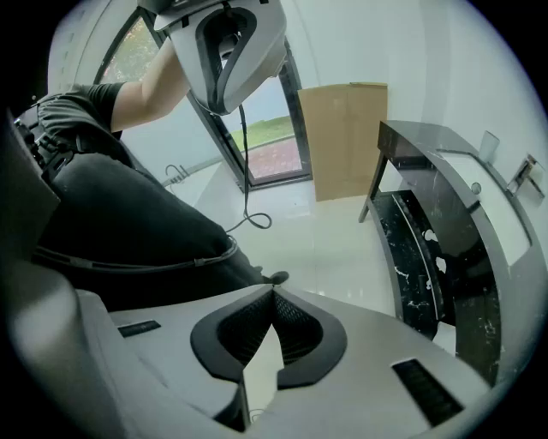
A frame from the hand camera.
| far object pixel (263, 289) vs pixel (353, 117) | Pixel (353, 117) |
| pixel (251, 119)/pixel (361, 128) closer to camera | Pixel (361, 128) |
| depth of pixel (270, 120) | 144 centimetres |
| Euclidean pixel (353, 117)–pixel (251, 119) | 123 centimetres |
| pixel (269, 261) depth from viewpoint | 149 centimetres |
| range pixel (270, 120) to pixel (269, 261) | 179 centimetres |
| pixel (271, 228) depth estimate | 174 centimetres |
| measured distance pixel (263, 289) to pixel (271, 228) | 165 centimetres |
